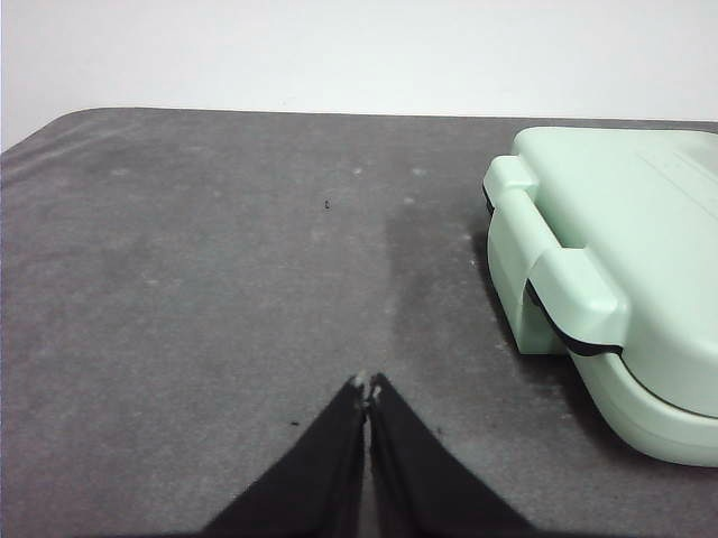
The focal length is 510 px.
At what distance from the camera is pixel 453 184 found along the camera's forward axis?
19.77 inches

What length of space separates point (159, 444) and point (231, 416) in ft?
0.113

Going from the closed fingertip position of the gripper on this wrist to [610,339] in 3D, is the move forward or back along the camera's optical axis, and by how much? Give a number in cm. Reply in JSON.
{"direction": "forward", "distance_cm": 9.4}

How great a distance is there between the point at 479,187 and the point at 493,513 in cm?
45.2

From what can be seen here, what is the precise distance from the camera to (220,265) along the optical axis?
0.371m

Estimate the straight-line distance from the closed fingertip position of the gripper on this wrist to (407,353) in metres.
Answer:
0.179

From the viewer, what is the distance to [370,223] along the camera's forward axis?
0.431 m

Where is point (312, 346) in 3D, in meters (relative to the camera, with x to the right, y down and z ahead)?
(-0.033, 0.046, 0.302)

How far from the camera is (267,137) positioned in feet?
1.973

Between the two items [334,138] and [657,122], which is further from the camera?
[657,122]

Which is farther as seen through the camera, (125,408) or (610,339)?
(125,408)

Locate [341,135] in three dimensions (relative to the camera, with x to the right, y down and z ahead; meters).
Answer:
(-0.031, -0.163, 0.615)

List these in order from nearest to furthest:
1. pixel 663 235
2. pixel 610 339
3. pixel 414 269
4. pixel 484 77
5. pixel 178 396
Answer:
1. pixel 610 339
2. pixel 663 235
3. pixel 178 396
4. pixel 414 269
5. pixel 484 77

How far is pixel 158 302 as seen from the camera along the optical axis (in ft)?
1.093

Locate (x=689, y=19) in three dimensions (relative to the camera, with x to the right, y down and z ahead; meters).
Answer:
(0.404, -0.314, 0.638)

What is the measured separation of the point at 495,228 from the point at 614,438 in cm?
13.8

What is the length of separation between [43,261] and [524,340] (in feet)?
1.100

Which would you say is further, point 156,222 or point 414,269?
point 156,222

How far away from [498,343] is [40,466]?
244mm

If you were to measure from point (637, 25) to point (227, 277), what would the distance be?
1.995 feet

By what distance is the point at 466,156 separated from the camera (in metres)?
0.564

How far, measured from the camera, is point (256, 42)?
25.17 inches

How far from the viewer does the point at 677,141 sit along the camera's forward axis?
1.181 feet

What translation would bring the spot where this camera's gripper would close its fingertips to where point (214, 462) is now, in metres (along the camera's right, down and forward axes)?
(-0.071, 0.059, 0.113)

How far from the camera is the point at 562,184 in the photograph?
0.299 metres

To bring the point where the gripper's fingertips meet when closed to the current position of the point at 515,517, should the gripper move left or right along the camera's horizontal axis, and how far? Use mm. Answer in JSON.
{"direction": "right", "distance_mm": 19}

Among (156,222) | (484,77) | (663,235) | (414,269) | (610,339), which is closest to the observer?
(610,339)
